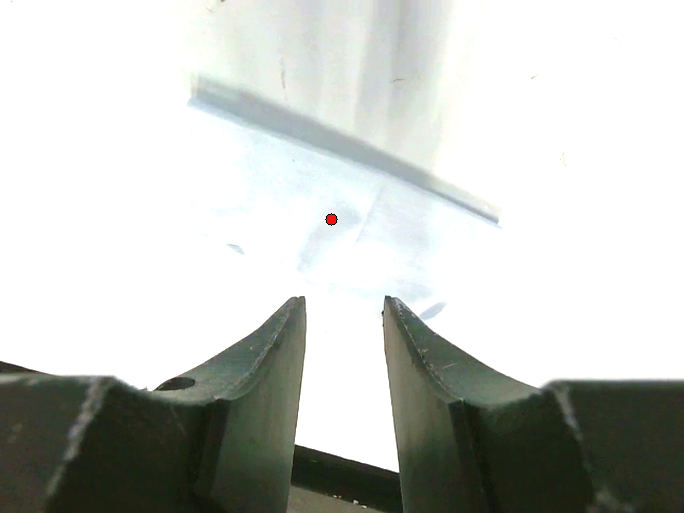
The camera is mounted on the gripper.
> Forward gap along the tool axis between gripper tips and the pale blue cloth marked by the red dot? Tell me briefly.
Something like 5.2 cm.
